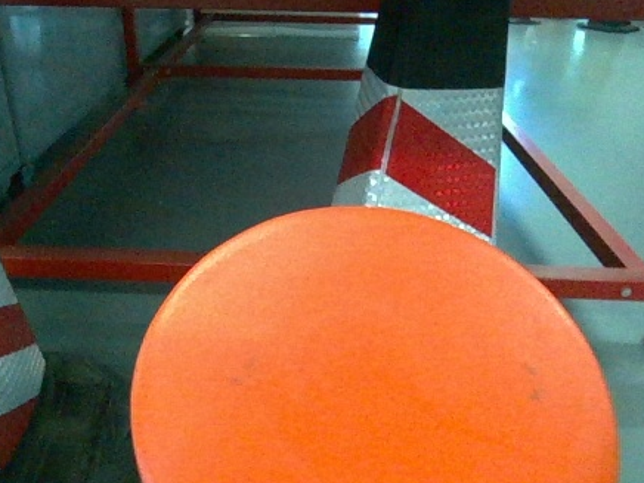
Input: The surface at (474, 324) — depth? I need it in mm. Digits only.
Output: 64
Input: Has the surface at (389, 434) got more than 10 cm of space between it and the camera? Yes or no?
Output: no
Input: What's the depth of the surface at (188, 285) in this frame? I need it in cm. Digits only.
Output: 6.5
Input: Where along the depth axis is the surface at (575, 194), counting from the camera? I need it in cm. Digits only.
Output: 129.5
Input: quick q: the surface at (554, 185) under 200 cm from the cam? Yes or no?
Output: yes
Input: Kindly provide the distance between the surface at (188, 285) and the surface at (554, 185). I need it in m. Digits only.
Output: 1.368
